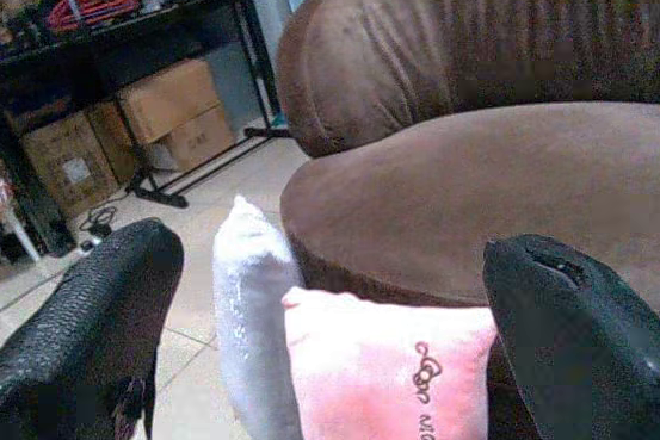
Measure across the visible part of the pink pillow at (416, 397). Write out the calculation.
Actual size ≈ 23.3 cm
Opposite edges: (296, 391), (486, 402)
Size in the image = √((486 − 296)² + (402 − 391)²) = 190 px
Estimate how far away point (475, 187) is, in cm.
62.5
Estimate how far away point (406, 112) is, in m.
0.96
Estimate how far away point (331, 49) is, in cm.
88.0
